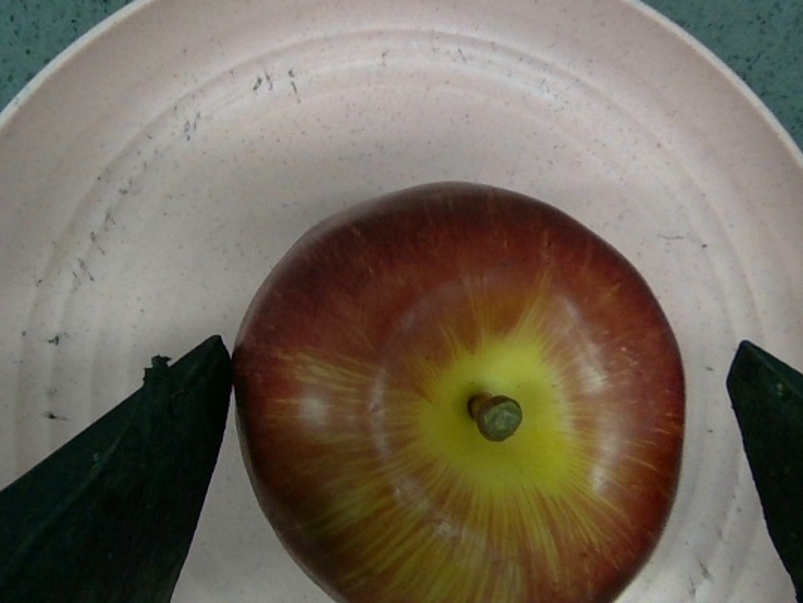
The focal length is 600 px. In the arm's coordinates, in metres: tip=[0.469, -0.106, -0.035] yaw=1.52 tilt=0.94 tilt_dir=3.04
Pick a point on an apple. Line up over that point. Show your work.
Apple: at (458, 439)
Spot straight below the gripper: (479, 361)
Gap right in the image ≈ -0.006 m
Gap up in the image ≈ -0.014 m
Image right, in the arm's axes = (cos(yaw), sin(yaw)) = (cos(1.52), sin(1.52)) = (0.051, 0.999)
Image up, in the arm's axes = (-sin(yaw), cos(yaw)) = (-0.999, 0.051)
Move = gap right · image right + gap up · image up = -0.006 · (0.051, 0.999) + (-0.014) · (-0.999, 0.051) = (0.014, -0.007) m
Goal = tip + move = (0.469, -0.106) + (0.014, -0.007) = (0.483, -0.113) m
Length of the move = √(0.014² + (-0.007)²) = 0.016 m
Lined up to begin with (within 0.02 m)? 0.016 < 0.02, so yes
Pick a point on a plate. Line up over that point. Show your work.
Plate: at (391, 65)
Spot straight below the gripper: (479, 361)
Gap right in the image ≈ -0.017 m
Gap up in the image ≈ 0.090 m
Image right, in the arm's axes = (cos(yaw), sin(yaw)) = (cos(1.52), sin(1.52)) = (0.051, 0.999)
Image up, in the arm's axes = (-sin(yaw), cos(yaw)) = (-0.999, 0.051)
Move = gap right · image right + gap up · image up = -0.017 · (0.051, 0.999) + 0.090 · (-0.999, 0.051) = (-0.091, -0.012) m
Goal = tip + move = (0.469, -0.106) + (-0.091, -0.012) = (0.378, -0.118) m
Length of the move = √((-0.091)² + (-0.012)²) = 0.092 m
Lined up to begin with (within 0.02 m)? 0.092 ≥ 0.02, so no
